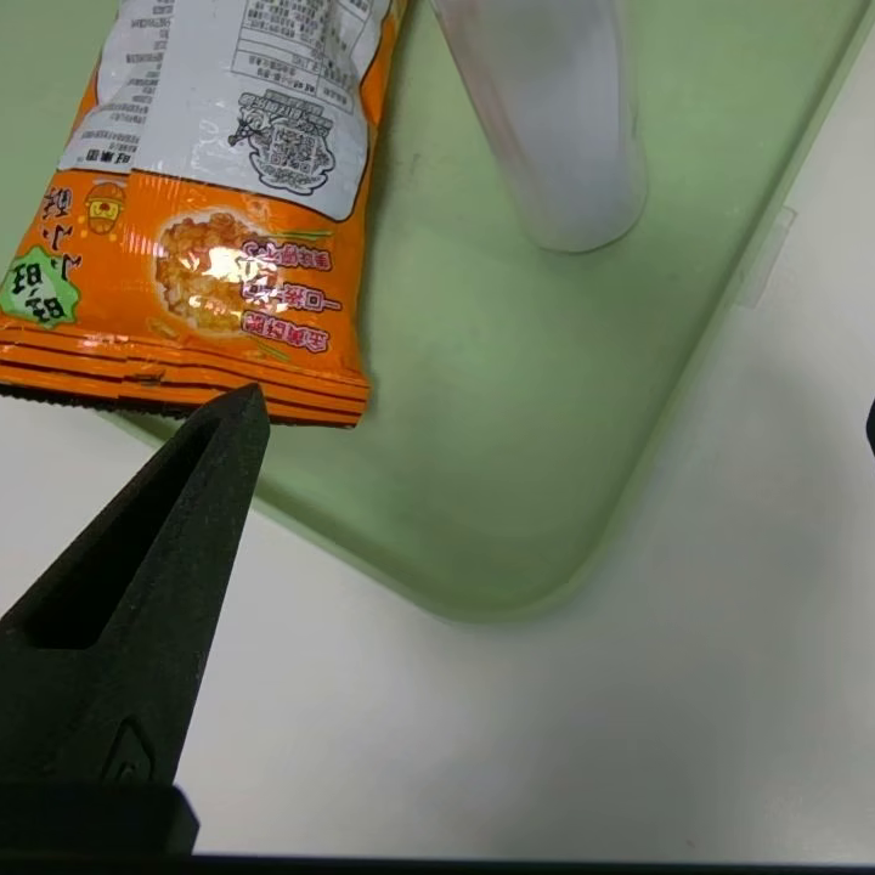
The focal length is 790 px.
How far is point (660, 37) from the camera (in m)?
0.234
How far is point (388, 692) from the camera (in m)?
0.210
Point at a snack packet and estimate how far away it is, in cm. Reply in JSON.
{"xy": [180, 283], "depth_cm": 20.3}
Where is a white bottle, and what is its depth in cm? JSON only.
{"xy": [542, 56], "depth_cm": 14.4}
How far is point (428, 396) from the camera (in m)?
0.224
